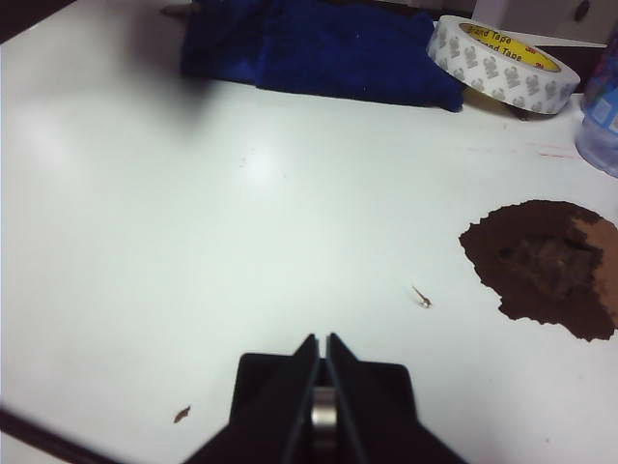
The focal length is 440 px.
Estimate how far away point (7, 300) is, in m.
0.157
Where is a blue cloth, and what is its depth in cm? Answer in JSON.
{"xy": [328, 48], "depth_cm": 33.5}
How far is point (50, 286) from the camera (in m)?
0.163
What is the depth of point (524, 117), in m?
0.330
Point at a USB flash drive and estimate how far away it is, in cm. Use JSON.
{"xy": [323, 418], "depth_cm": 7.2}
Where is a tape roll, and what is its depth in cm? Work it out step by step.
Pixel: (502, 63)
Opposite edges: (432, 34), (568, 98)
Apparent size = √((568 - 432)² + (98 - 34)²) = 150 px
True size ≈ 10.9 cm
Depth = focal length × true size / apparent size = 440 × 10.9 / 150 = 32.0 cm
